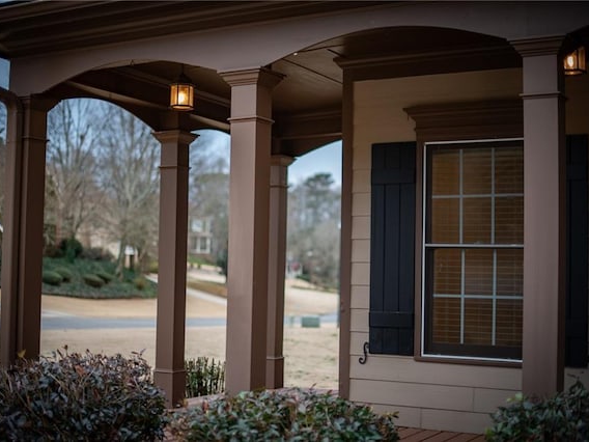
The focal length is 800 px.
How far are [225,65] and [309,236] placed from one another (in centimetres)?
4254

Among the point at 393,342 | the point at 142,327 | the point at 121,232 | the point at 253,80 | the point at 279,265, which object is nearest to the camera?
the point at 253,80

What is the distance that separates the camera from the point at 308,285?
45.4 metres

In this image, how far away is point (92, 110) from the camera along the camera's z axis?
34.2 m

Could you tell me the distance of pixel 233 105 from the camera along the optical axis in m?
5.73

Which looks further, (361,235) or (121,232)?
(121,232)

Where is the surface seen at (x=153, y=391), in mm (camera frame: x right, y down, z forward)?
(-944, 1147, 5366)

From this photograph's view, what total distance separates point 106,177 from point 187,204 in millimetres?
26346

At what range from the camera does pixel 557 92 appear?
15.5 feet

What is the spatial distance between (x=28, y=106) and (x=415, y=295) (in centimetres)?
368

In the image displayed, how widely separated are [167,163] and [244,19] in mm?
3337

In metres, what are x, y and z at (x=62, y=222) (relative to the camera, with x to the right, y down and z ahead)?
(-9.34, 0.06, 32.12)

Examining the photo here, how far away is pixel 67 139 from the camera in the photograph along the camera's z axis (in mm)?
33057

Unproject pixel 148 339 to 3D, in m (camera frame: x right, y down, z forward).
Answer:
(-4.35, 3.55, 23.86)

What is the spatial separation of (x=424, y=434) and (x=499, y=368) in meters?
0.79

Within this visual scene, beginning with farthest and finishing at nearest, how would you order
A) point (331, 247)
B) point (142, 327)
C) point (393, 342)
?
point (331, 247) > point (142, 327) > point (393, 342)

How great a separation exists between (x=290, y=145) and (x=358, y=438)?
21.3ft

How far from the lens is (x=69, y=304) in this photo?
2903 cm

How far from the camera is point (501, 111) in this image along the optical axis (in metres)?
6.47

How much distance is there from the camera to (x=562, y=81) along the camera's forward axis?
4.84 meters

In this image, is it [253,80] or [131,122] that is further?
[131,122]

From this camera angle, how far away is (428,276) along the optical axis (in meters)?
6.67
